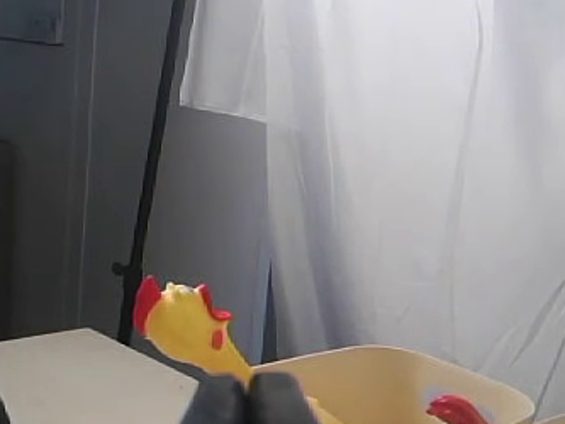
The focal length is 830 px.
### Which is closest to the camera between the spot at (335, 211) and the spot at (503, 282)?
That's the spot at (503, 282).

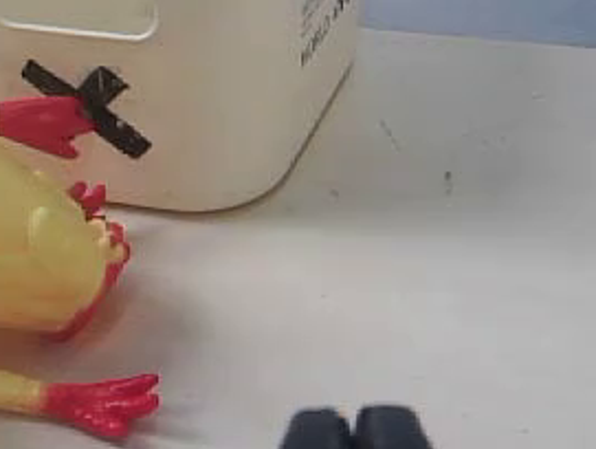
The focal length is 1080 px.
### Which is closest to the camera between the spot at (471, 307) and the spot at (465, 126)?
That's the spot at (471, 307).

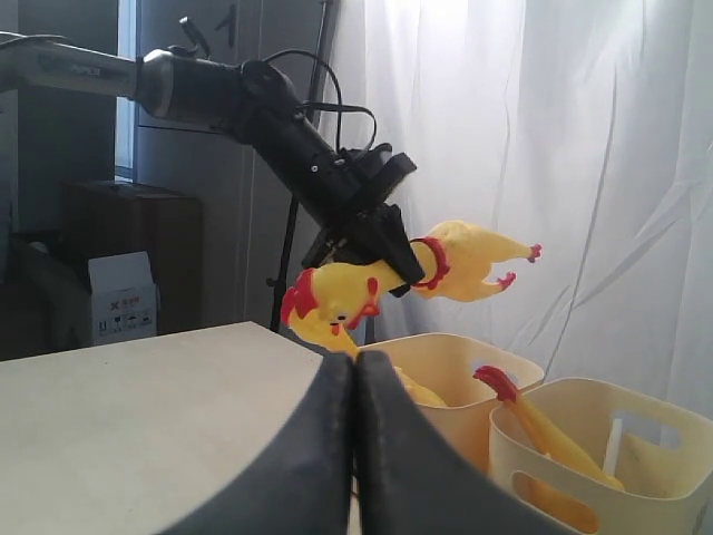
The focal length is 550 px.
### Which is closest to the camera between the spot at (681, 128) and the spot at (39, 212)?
That's the spot at (681, 128).

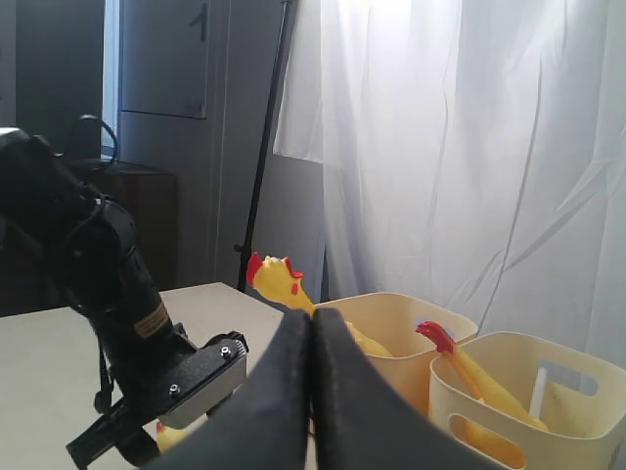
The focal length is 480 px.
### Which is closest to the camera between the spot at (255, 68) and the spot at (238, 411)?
That's the spot at (238, 411).

